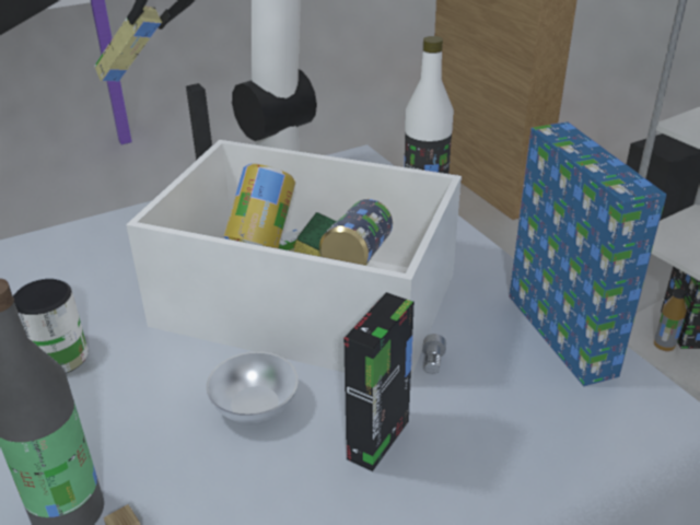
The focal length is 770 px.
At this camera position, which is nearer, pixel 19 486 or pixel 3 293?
pixel 3 293

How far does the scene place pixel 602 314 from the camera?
2.992 feet

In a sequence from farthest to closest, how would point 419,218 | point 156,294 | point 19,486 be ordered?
point 419,218 > point 156,294 > point 19,486

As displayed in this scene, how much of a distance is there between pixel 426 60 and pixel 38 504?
2.649 feet

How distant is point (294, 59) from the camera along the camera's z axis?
46.18 inches

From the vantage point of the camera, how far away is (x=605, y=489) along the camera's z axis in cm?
84.8

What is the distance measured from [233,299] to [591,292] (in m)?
0.45

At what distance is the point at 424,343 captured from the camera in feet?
3.33

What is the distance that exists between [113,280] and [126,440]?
0.34 metres

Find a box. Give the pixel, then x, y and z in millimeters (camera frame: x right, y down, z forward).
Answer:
[377, 380], at (29, 122, 800)

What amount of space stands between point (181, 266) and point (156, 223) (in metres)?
0.08

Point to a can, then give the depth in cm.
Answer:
[53,321], 95.7 cm

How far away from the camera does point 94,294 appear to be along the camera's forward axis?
3.776ft

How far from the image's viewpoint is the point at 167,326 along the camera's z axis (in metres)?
1.07

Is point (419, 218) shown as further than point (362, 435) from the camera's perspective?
Yes

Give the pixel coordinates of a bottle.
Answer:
[429, 116]

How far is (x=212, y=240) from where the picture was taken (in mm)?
958

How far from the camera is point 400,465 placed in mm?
879

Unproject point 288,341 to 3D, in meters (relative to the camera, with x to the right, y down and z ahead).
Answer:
(-0.081, 0.104, 1.009)

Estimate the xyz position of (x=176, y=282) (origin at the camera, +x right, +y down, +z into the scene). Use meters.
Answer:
(-0.229, 0.027, 1.018)
